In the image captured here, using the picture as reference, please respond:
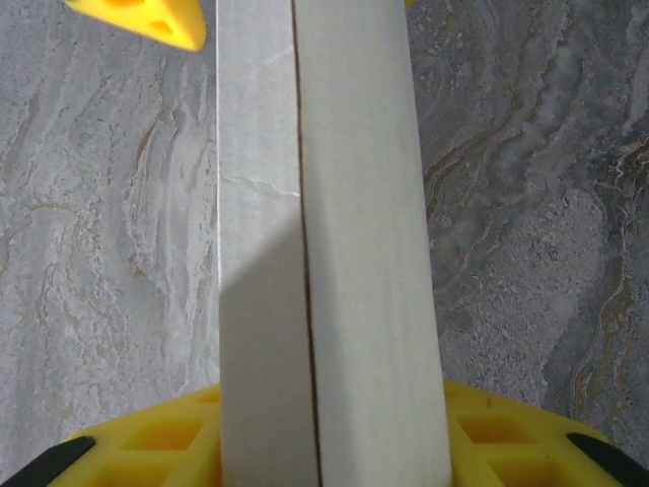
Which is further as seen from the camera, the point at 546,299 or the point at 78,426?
the point at 546,299

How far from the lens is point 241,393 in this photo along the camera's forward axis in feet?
0.194

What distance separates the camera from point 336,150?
0.065m

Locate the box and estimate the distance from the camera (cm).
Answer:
(325, 254), 6.1 cm

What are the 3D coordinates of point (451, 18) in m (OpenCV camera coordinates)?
(0.073, -0.130, 0.226)

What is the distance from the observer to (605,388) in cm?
19.6

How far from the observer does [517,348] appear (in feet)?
0.640

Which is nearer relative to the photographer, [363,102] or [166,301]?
[363,102]

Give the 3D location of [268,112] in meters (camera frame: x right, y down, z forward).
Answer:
(-0.010, -0.022, 0.066)

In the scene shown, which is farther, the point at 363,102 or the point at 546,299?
the point at 546,299

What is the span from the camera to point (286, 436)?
2.22 inches

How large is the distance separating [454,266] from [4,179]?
222 mm

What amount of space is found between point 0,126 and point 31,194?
0.126ft

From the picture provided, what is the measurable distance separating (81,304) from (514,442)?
182 mm

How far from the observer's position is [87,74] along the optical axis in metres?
0.199

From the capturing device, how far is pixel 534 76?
224 mm

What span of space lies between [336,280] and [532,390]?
17.8cm

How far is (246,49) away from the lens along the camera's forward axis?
0.226 ft
